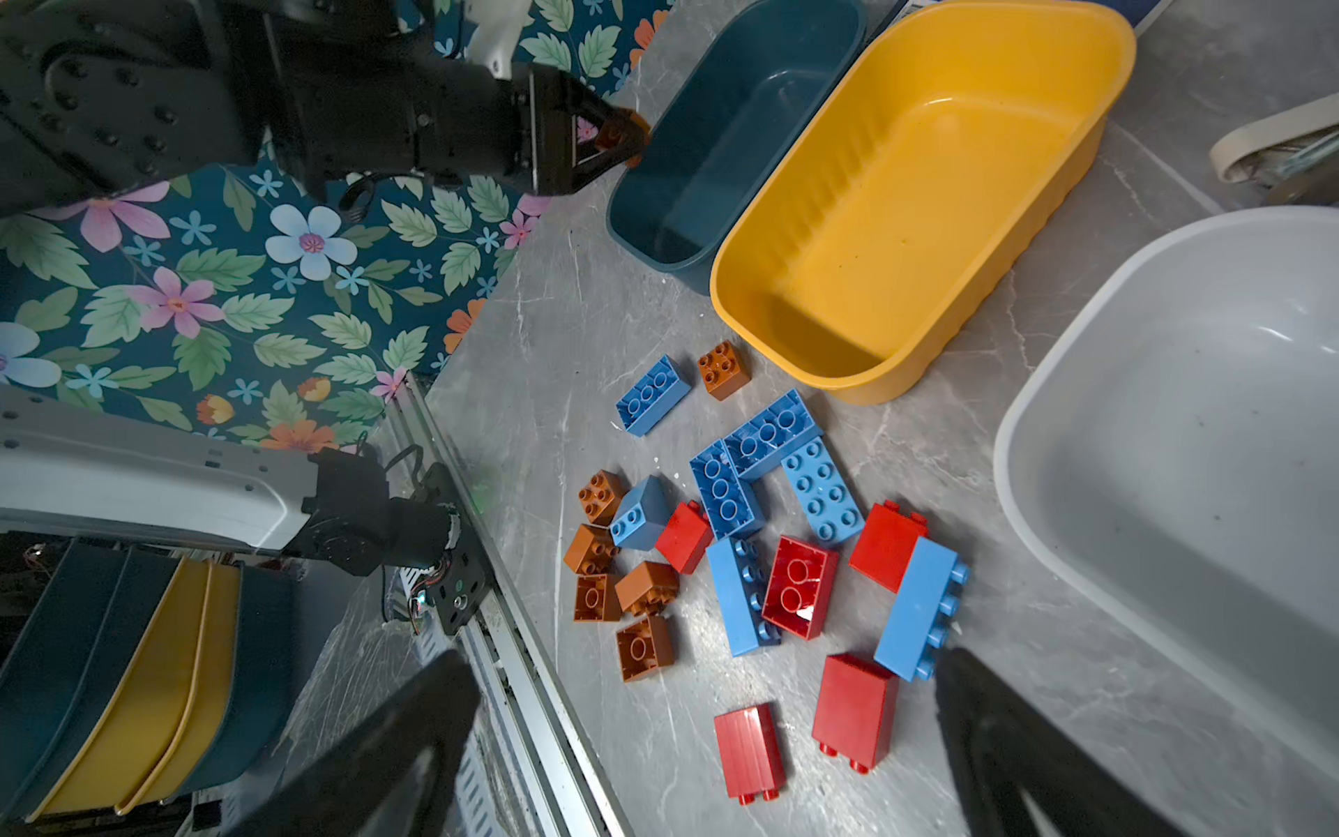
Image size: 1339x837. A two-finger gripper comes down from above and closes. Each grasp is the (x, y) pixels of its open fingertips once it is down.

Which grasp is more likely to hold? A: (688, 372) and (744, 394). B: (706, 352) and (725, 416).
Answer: B

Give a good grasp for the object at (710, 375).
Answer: [[703, 349], [728, 421]]

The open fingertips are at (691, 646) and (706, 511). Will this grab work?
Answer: No

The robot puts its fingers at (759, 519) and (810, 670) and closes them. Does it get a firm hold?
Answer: No

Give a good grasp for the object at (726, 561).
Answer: [[776, 676], [794, 522]]

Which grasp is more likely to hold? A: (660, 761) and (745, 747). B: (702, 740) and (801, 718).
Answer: B

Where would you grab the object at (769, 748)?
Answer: [[716, 761], [794, 744]]

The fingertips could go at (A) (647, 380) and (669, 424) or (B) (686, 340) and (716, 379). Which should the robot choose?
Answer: A

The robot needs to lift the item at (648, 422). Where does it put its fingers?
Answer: [[628, 436], [688, 365]]

